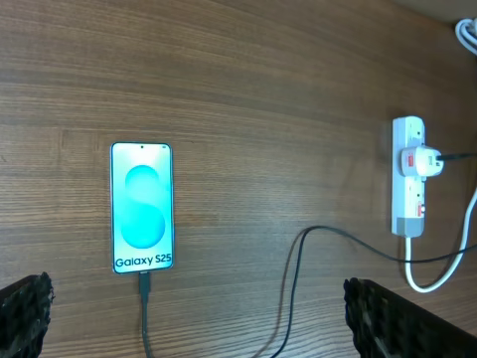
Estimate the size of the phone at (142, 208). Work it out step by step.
Real size: about 14.4 cm
Endpoints: (141, 143), (143, 270)
Size in the image = sqrt((143 - 141)^2 + (270 - 143)^2) = 127 px
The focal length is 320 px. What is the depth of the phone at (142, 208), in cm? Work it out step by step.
Depth = focal length * real size / size in the image = 320 * 14.4 / 127 = 36.3 cm
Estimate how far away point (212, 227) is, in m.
0.410
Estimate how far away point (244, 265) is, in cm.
42.9
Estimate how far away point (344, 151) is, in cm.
51.2
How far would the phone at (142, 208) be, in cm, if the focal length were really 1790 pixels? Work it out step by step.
Depth = focal length * real size / size in the image = 1790 * 14.4 / 127 = 203.0 cm
